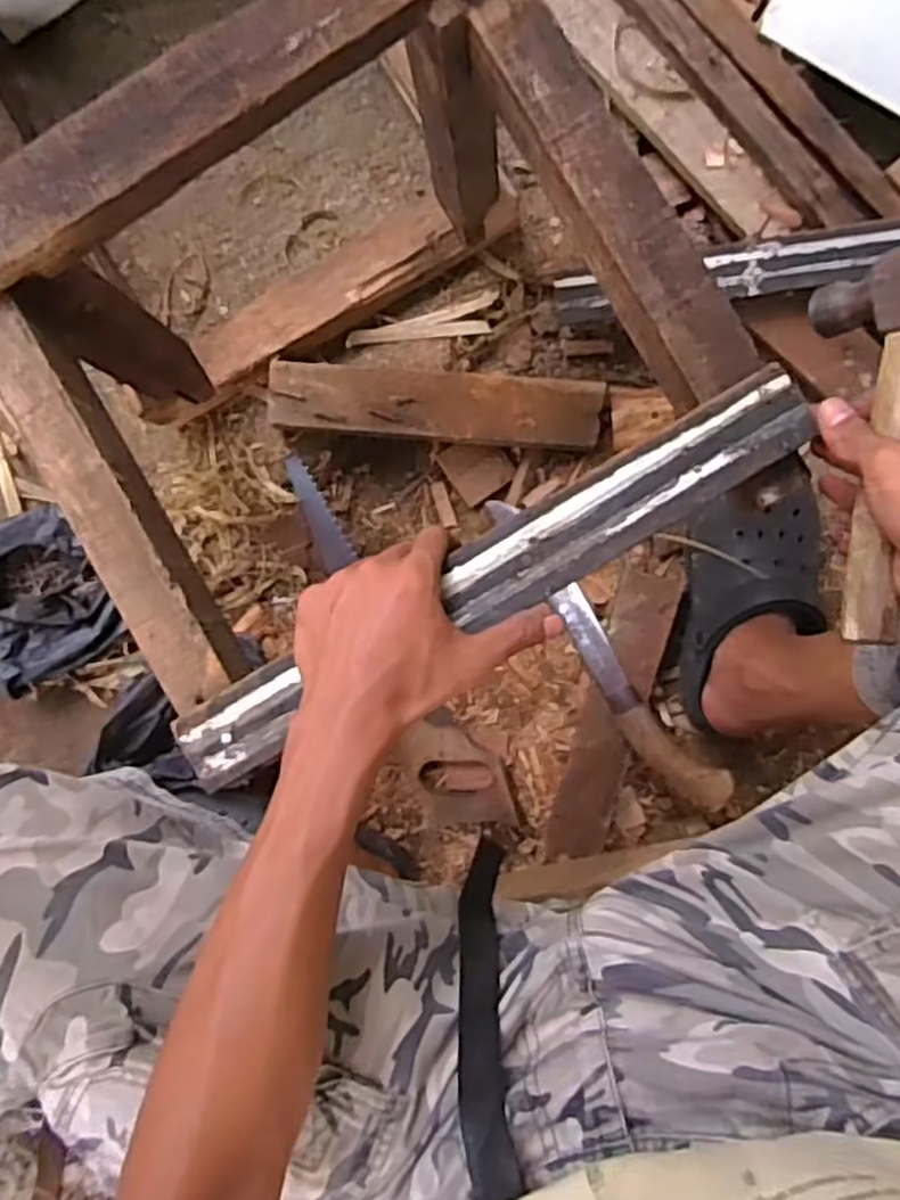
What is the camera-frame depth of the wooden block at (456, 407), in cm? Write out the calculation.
Edge pixels: (268, 392), (601, 417)
Physical size across the view: about 32.7 cm
Apparent size = sqrt((601 - 268)^2 + (417 - 392)^2) = 334 px
Focal length: about 840 px
Depth = focal length * physical size / apparent size = 840 * 32.7 / 334 = 82.2 cm
